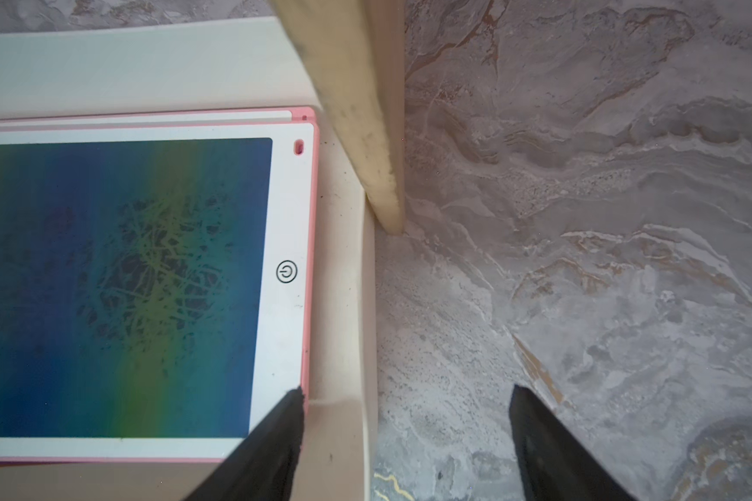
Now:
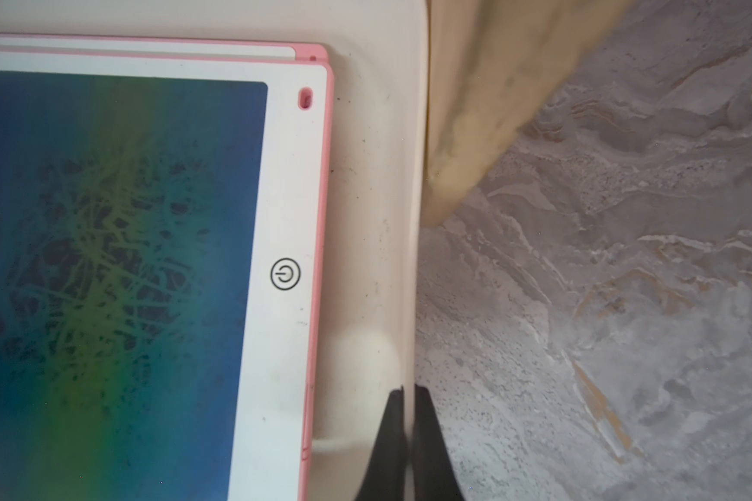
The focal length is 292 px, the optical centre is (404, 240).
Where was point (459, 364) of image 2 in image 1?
[423, 339]
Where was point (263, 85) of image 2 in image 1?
[269, 140]
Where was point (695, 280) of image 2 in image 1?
[609, 266]
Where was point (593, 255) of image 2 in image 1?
[526, 250]
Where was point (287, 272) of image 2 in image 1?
[287, 270]
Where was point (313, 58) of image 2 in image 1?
[304, 117]
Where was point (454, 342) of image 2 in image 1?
[418, 322]
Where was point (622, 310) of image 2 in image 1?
[550, 292]
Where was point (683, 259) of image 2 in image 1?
[599, 249]
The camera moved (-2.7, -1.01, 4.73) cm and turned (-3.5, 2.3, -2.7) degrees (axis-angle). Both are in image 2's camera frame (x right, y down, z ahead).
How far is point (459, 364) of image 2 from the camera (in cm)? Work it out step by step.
Same point in image 1: (423, 339)
Lens distortion: small, but non-square pixels can throw off triangulation
Depth by eye ≈ 15.2 cm
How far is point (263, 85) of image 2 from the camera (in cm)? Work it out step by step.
Same point in image 1: (269, 140)
Lens distortion: small, but non-square pixels can throw off triangulation
Depth by eye ≈ 12.2 cm
